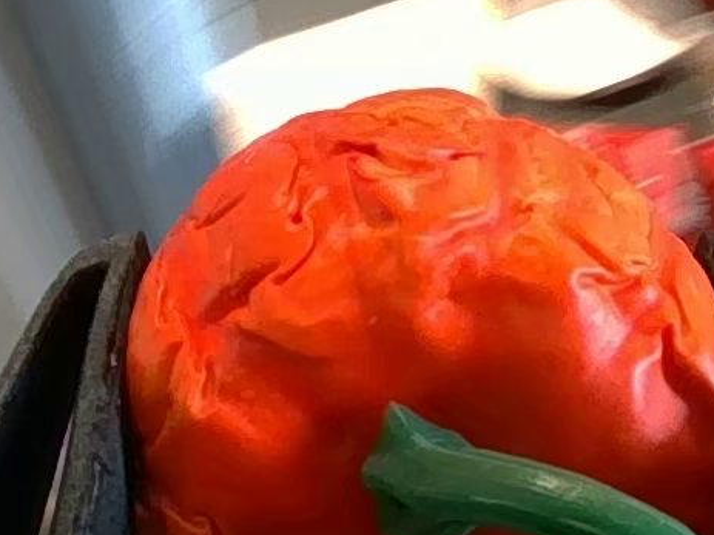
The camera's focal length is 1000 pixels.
[request] Can you estimate how far the point at (x=484, y=63) is from the point at (x=608, y=33) in cm? Answer in JSON.
[reply] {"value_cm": 7.4}
[request] Give the 3D distance separating the point at (x=353, y=14) and the point at (x=565, y=71). [cm] Answer in JSON.
[reply] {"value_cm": 16.0}
[request] The point at (x=284, y=13) from the point at (x=397, y=34), distance in cm? Answer in JSON.
[reply] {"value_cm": 8.2}
[request] what depth is the point at (x=484, y=63) at
[cm] Answer in JSON.
[reply] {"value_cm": 60.9}
[request] Does the camera see the point at (x=565, y=71) from a shorter distance than the point at (x=284, y=13)? Answer in JSON.
[reply] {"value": true}
[request] Depth to the point at (x=608, y=33), please. [cm] Answer in JSON.
[reply] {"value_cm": 59.9}
[request] I want to know how far the point at (x=353, y=14) is from the camera. [cm] Answer in JSON.
[reply] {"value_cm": 67.0}
[request] Say the depth of the point at (x=397, y=34). [cm] Answer in JSON.
[reply] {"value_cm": 65.0}
